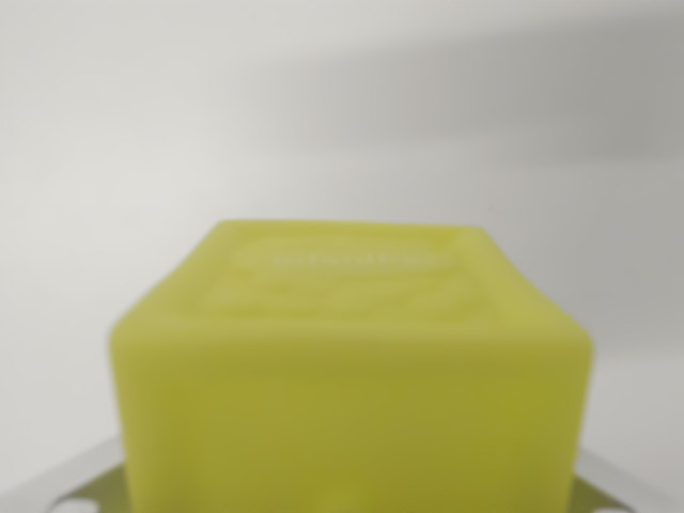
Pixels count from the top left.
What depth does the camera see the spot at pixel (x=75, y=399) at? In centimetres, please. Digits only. 34.4
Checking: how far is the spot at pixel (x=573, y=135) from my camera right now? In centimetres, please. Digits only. 29.4
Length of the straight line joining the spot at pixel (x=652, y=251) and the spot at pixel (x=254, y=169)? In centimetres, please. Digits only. 23.2
